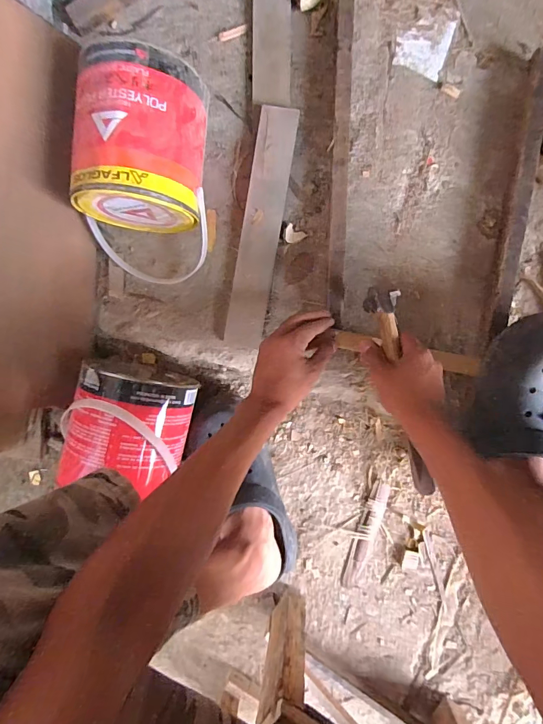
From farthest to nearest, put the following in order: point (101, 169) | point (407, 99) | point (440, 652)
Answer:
point (440, 652) → point (407, 99) → point (101, 169)

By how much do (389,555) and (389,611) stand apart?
0.294ft

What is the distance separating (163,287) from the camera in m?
0.562

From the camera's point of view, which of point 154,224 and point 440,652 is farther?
point 440,652

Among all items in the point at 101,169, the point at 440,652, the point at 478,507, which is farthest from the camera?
the point at 440,652

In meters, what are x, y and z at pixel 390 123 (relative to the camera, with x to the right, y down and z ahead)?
(0.166, -0.332, 0.549)

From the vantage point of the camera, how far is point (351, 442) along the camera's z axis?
23.52 inches

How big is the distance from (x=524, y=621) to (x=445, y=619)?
1.281 ft

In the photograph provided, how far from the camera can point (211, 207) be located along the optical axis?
22.03 inches

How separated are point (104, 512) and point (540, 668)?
35.7 cm

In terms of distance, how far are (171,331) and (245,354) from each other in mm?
114

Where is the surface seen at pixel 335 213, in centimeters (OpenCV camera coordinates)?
(8.4, -19.7, 52.3)

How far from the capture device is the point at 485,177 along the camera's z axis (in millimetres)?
539

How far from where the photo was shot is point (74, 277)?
54.2 cm

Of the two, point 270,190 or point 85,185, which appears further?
point 270,190

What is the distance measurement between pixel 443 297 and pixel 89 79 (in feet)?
1.639

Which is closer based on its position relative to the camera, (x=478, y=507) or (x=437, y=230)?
(x=478, y=507)

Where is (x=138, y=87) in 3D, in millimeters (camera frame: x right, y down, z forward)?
(-141, -293, 420)

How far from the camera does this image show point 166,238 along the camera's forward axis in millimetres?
578

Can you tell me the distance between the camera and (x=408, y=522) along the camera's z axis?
594 mm

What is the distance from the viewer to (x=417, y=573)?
598 mm

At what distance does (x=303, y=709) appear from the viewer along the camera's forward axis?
41.5 centimetres

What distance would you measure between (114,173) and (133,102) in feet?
0.257
